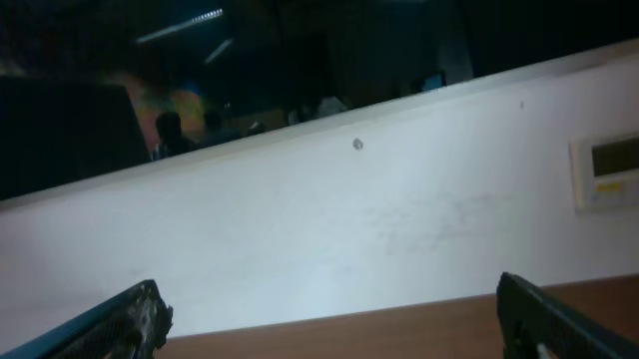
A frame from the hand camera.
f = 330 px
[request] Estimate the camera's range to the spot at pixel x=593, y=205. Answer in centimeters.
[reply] 54.6 cm
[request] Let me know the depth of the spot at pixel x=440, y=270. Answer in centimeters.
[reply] 61.3 cm
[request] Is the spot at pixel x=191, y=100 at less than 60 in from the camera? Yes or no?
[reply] yes
